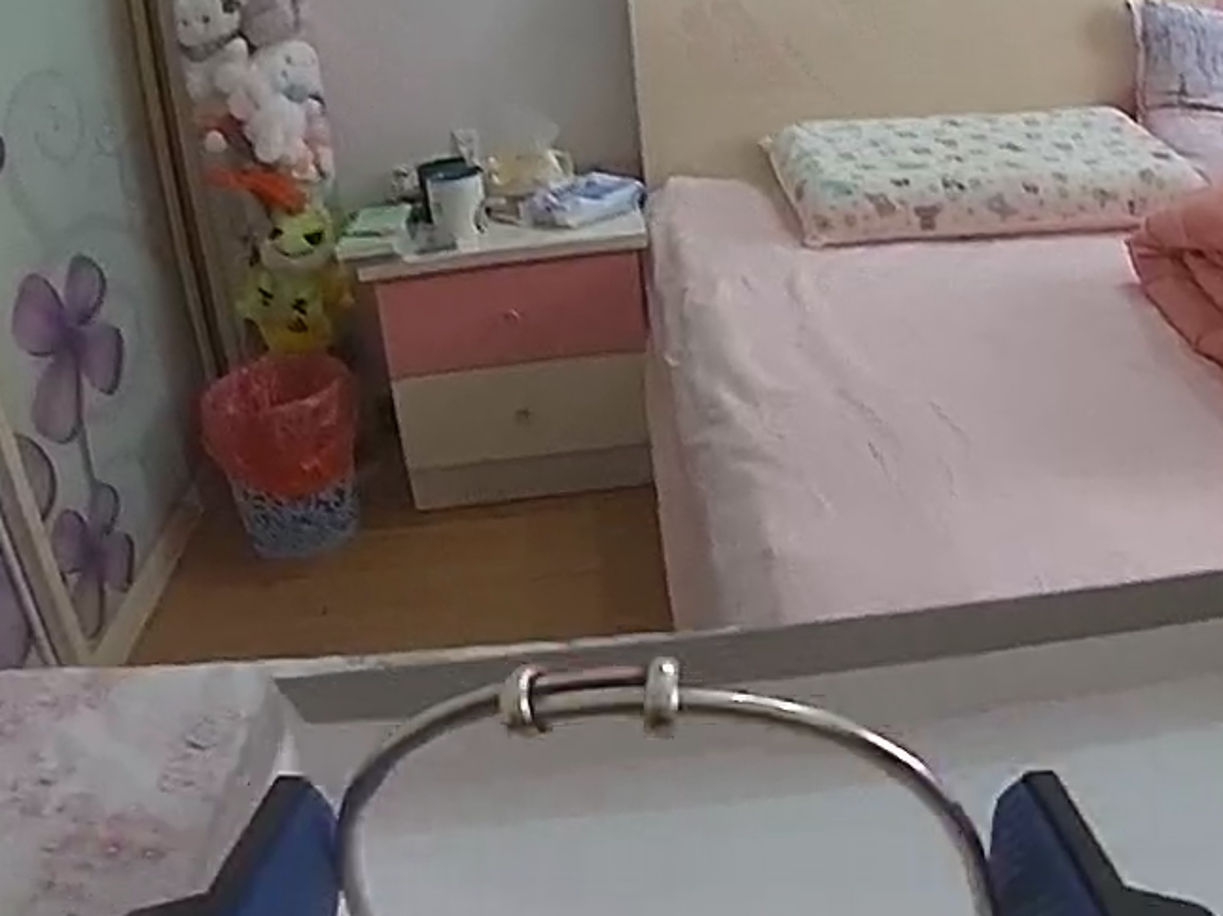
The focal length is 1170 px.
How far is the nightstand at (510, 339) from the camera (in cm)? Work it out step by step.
Physical size ≈ 45.4 cm
Endpoints: (498, 225), (528, 494)
Size in pixels = √((528 − 498)² + (494 − 225)²) = 271 px
Depth = focal length × physical size ÷ size in pixels = 1170 × 45.4 ÷ 271 = 196.0 cm
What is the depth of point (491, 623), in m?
1.666
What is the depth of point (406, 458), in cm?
202.2
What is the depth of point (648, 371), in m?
1.836
